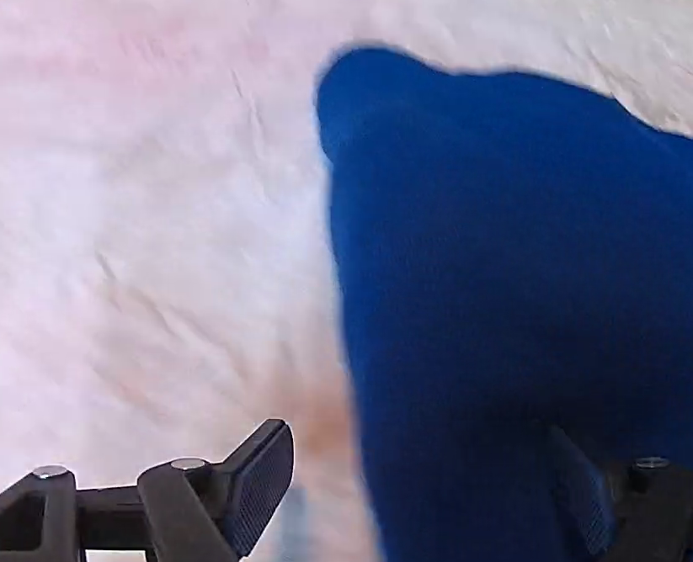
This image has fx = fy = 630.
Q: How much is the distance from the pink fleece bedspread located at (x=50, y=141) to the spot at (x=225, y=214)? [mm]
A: 108 mm
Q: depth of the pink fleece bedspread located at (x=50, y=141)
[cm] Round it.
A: 29 cm
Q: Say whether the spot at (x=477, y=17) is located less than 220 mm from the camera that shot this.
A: Nope
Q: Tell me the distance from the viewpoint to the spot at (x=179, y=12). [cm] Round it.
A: 40 cm
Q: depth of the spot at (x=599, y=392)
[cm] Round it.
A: 16 cm
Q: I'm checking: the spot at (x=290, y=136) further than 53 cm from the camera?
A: Nope
